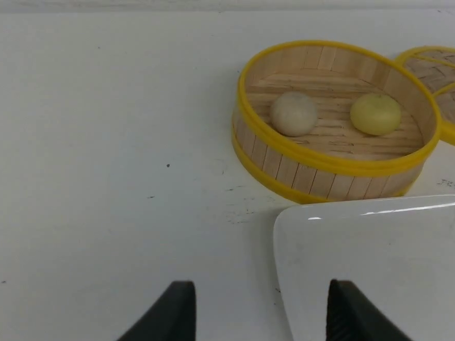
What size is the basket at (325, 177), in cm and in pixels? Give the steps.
Real size ≈ 23.0 cm
Edge pixels: (231, 127), (438, 112)
Size in pixels = √((438 − 231)² + (127 − 112)²) = 208 px
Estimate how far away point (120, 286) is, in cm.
39.3
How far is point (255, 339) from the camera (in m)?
0.38
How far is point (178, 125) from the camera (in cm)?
54.0
